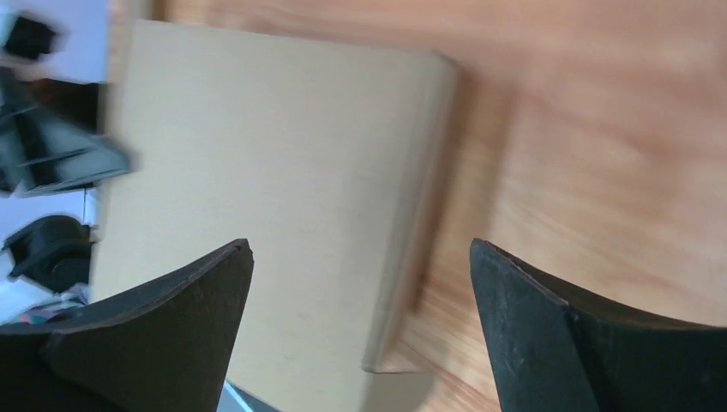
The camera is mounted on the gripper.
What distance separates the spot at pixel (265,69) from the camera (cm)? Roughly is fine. Depth: 24 cm.
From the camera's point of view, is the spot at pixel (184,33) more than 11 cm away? yes
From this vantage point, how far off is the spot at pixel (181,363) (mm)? 89 mm or so.
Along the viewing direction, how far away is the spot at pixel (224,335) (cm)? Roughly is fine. It's 12 cm away.
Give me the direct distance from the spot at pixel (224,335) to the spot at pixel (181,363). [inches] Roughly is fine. Somewhere around 1 in.
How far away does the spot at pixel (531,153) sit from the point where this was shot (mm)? Around 218 mm.
